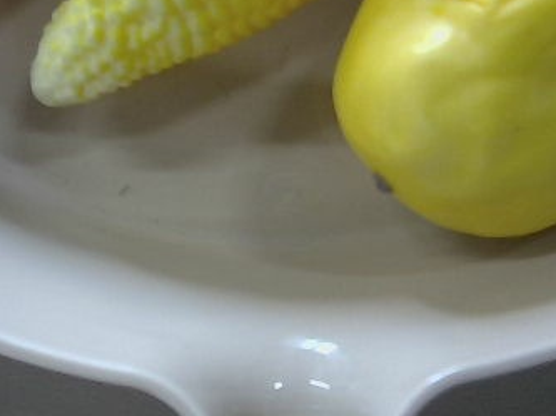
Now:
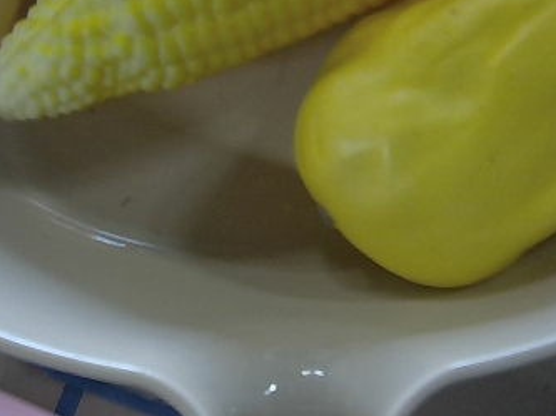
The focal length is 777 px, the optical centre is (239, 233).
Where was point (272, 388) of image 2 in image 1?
moved
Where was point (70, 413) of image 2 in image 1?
out of view
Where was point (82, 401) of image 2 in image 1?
out of view
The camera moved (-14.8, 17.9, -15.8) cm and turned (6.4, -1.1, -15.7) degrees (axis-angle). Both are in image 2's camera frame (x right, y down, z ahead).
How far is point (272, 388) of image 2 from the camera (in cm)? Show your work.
Match in image 1: it moved, so can't triangulate
Depth ≈ 13.4 cm
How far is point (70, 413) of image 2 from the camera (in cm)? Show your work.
Match in image 1: out of view, so can't triangulate
Depth ≈ 37.2 cm
